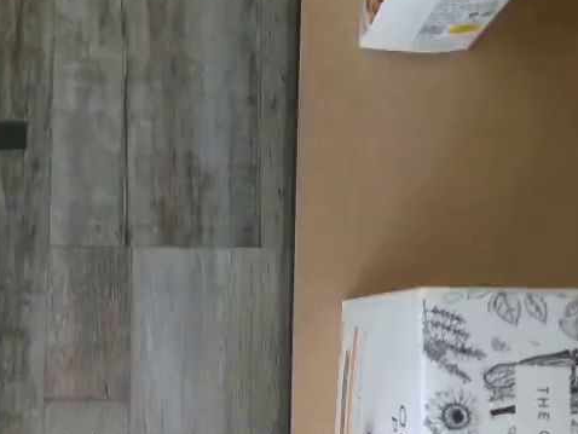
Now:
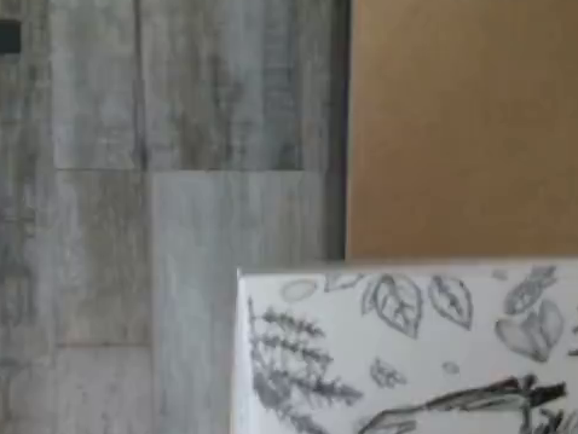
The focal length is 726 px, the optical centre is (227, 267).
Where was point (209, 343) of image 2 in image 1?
[180, 398]
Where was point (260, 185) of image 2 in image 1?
[226, 259]
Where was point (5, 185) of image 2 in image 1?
[6, 259]
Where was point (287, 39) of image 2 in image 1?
[248, 140]
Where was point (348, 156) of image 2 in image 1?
[294, 234]
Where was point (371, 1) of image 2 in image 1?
[311, 112]
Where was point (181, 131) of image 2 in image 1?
[159, 214]
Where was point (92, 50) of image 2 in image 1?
[85, 147]
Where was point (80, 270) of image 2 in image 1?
[68, 332]
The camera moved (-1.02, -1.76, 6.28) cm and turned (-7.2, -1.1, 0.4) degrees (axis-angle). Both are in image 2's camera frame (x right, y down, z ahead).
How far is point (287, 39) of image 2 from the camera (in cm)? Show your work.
Match in image 1: (248, 140)
Lens distortion: small
Without the rotation = (248, 140) rotated by (7.2, 1.1, -0.4) degrees = (262, 43)
Disparity in x = 262 - 287 = -25 px
Pixels from centre = 262 - 227 = 35 px
Depth = (focal length * move right - pixels from centre * move ahead) / disparity = (726 * (-1.02) - 35 * 6.28) / (-25) = (-740.52 - 219.8) / (-25) = -960.32 / (-25) = 38.4 cm
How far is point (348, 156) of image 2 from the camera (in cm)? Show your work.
Match in image 1: (294, 234)
Lens distortion: small
Without the rotation = (294, 234) rotated by (7.2, 1.1, -0.4) degrees = (309, 141)
Disparity in x = 309 - 348 = -39 px
Pixels from centre = 309 - 227 = 82 px
Depth = (focal length * move right - pixels from centre * move ahead) / disparity = (726 * (-1.02) - 82 * 6.28) / (-39) = (-740.52 - 514.96) / (-39) = -1255.48 / (-39) = 32.2 cm
